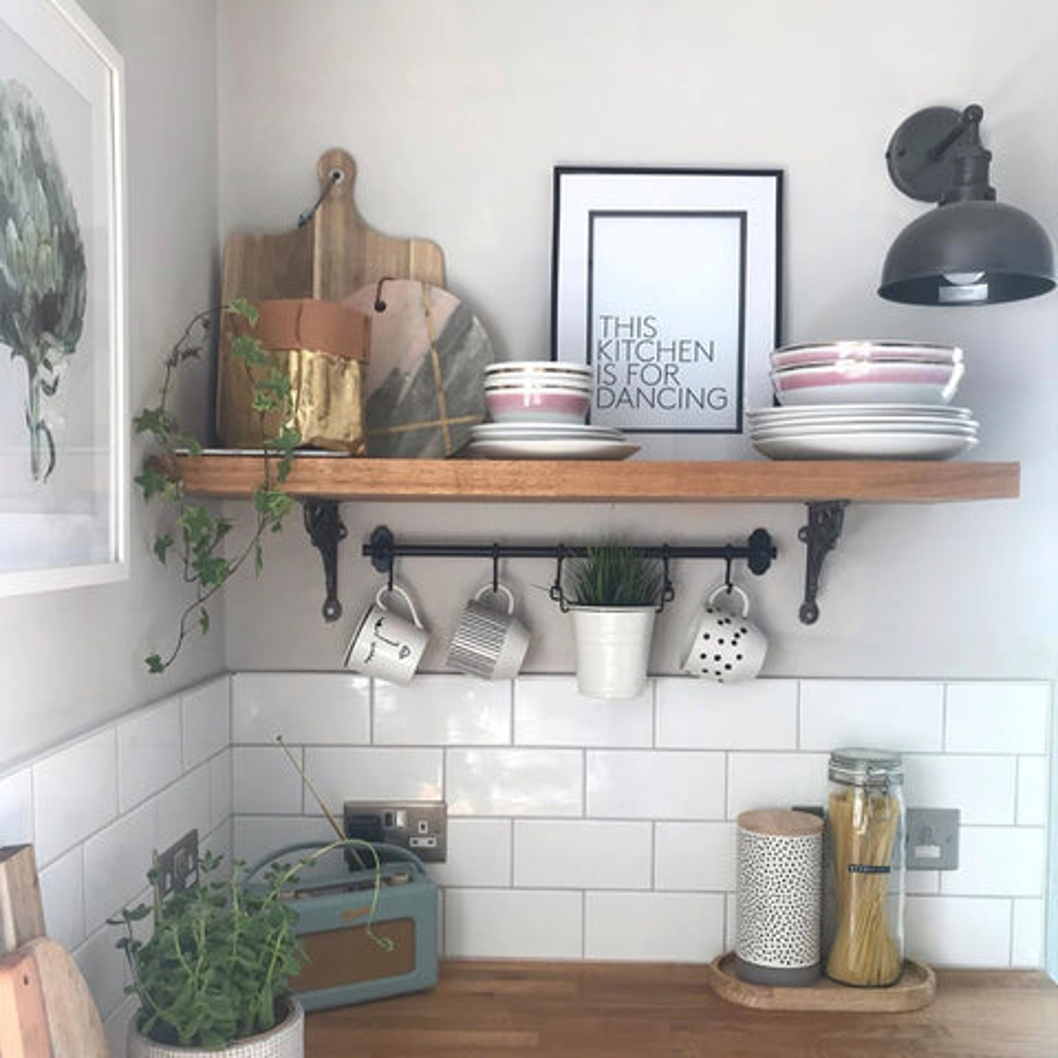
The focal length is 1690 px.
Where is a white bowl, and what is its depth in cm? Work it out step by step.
Position in the image: (862, 353)
Endpoints: (772, 355), (962, 351)
Size in the image = √((962 − 772)² + (355 − 351)²) = 190 px
Actual size ≈ 22.1 cm
Depth = focal length × actual size / size in the image = 1690 × 22.1 / 190 = 196.6 cm
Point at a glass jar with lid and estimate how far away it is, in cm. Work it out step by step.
Position in the image: (865, 867)
Endpoints: (865, 750), (865, 986)
Size in the image = 986 − 750 = 236 px
Actual size ≈ 29.6 cm
Depth = focal length × actual size / size in the image = 1690 × 29.6 / 236 = 212.0 cm
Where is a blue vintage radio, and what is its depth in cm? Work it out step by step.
Position in the image: (362, 924)
Endpoints: (353, 843), (369, 999)
Size in the image = √((369 − 353)² + (999 − 843)²) = 157 px
Actual size ≈ 19.3 cm
Depth = focal length × actual size / size in the image = 1690 × 19.3 / 157 = 207.8 cm
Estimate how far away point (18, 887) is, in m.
1.53
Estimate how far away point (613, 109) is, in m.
2.20
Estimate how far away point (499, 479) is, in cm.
192.5
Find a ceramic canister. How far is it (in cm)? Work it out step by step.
Position in the image: (779, 898)
Endpoints: (776, 984), (781, 810)
Size in the image = √((781 − 776)² + (984 − 810)²) = 174 px
Actual size ≈ 21.8 cm
Depth = focal length × actual size / size in the image = 1690 × 21.8 / 174 = 211.7 cm
